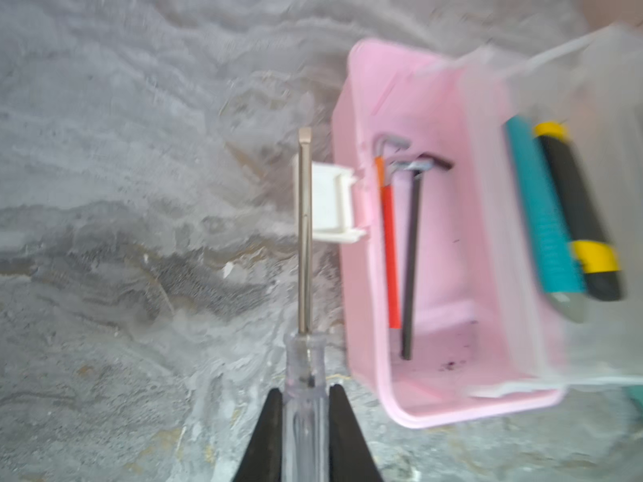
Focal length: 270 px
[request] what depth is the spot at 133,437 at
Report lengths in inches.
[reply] 6.8 in.
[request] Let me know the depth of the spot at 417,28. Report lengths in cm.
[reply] 36.1 cm.
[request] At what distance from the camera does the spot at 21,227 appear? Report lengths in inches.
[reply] 7.2 in.
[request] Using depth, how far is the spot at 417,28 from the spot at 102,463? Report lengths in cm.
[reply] 51.2 cm.
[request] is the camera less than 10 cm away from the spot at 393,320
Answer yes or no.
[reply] No.
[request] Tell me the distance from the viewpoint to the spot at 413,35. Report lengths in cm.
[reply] 35.5 cm.
